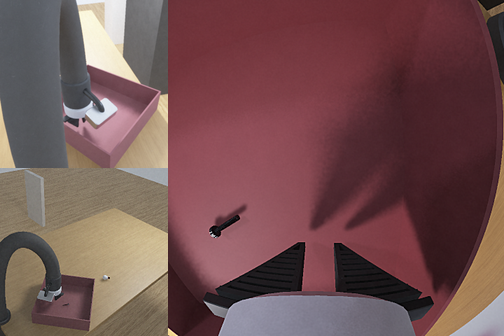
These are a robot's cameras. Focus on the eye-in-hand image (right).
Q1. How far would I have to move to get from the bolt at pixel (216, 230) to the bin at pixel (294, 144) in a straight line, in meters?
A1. about 0.087 m

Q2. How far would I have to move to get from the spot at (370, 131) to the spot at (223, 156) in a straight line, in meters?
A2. about 0.092 m

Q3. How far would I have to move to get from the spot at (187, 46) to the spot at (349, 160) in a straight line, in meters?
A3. about 0.120 m

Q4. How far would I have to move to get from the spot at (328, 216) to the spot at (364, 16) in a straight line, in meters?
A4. about 0.127 m

